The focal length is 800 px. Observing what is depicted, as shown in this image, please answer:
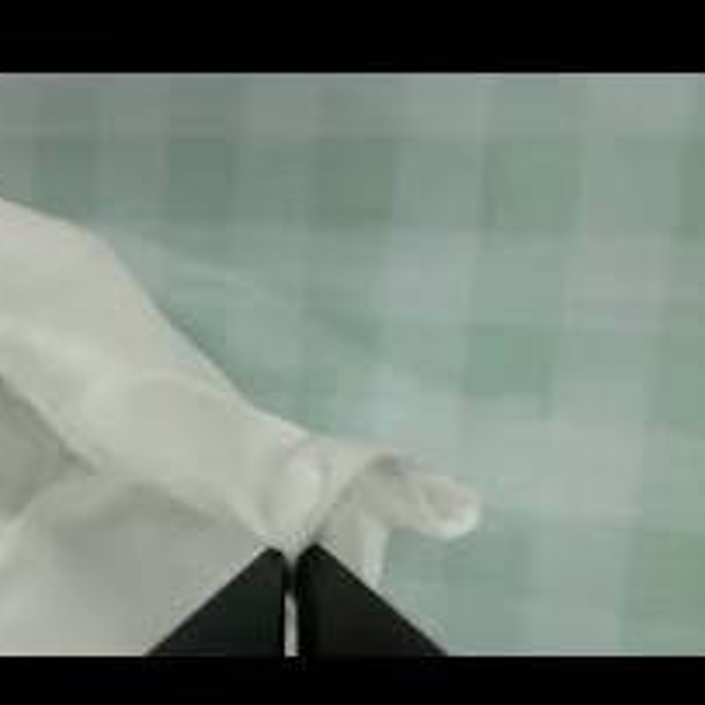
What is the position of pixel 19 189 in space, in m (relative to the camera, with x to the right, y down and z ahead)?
(-0.181, -0.089, 0.426)

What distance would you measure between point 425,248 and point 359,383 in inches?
2.76

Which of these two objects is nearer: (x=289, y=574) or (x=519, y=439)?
(x=289, y=574)

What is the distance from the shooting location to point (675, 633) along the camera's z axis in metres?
0.352

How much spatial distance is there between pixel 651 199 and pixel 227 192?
7.56 inches

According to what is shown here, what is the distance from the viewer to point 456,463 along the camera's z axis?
0.373 m

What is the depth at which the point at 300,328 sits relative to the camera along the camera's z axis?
38.9 centimetres

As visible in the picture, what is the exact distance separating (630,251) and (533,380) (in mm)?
67

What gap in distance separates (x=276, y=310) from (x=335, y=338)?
1.30 inches

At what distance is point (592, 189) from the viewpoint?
1.166 feet

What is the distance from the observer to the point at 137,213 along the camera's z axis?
409 millimetres

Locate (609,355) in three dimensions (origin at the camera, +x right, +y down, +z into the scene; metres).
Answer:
(0.110, 0.002, 0.355)

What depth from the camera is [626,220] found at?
35.2cm

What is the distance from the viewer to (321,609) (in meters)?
0.149

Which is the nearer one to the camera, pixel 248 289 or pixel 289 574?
pixel 289 574

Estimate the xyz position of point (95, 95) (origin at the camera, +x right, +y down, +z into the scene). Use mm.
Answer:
(-133, -133, 412)

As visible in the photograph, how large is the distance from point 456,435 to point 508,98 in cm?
15.0

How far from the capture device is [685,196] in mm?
347

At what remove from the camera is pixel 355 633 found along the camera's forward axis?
0.137 metres

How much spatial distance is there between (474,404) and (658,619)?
122mm
